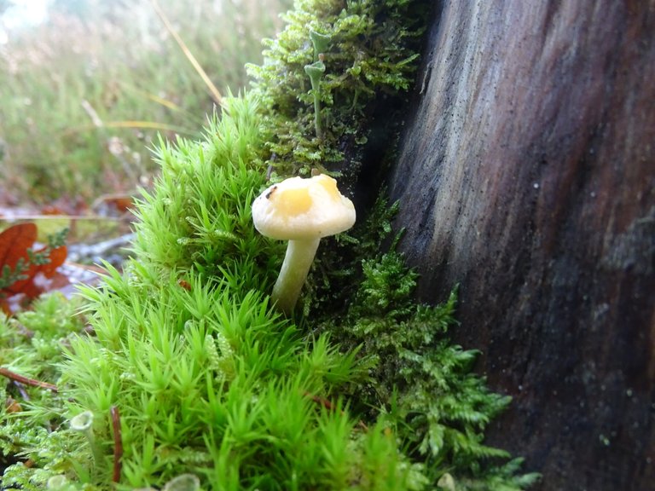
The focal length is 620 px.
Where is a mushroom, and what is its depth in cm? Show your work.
Pixel: (300, 227)
Opposite edges: (278, 307), (315, 176)
Apparent size = √((315 - 278)² + (307 - 176)²) = 136 px
Actual size ≈ 3.4 cm
Depth = focal length × actual size / apparent size = 620 × 3.4 / 136 = 15.5 cm
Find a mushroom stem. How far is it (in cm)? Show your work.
Pixel: (293, 273)
Opposite edges: (280, 309), (307, 239)
Apparent size = √((307 - 280)² + (309 - 239)²) = 75 px
Actual size ≈ 2.1 cm
Depth = focal length × actual size / apparent size = 620 × 2.1 / 75 = 17.4 cm
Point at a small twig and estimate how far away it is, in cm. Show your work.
Pixel: (116, 444)
Opposite edges: (115, 406), (117, 482)
Apparent size = √((117 - 115)² + (482 - 406)²) = 76 px
Actual size ≈ 1.7 cm
Depth = focal length × actual size / apparent size = 620 × 1.7 / 76 = 13.9 cm
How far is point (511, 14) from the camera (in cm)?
14.5
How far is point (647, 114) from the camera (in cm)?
12.6
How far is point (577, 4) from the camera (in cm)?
13.3
